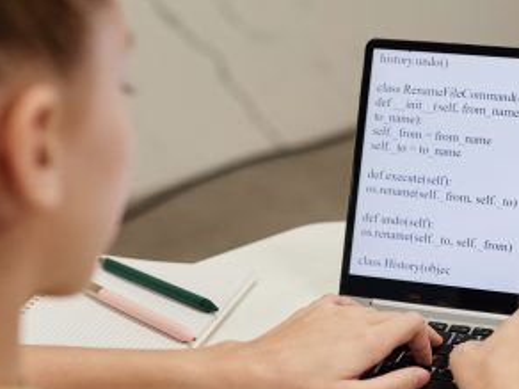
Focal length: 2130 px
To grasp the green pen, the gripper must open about 0.01 m.
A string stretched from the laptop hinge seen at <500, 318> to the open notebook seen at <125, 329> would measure 0.29 m.
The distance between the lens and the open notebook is 1.63 m.
